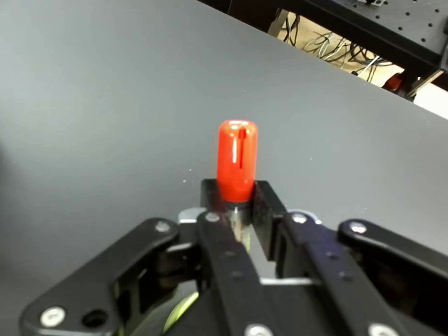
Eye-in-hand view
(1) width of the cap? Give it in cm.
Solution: 1.7 centimeters.
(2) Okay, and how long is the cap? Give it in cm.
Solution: 3.8 centimeters.
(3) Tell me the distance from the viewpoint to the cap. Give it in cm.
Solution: 15.5 centimeters.
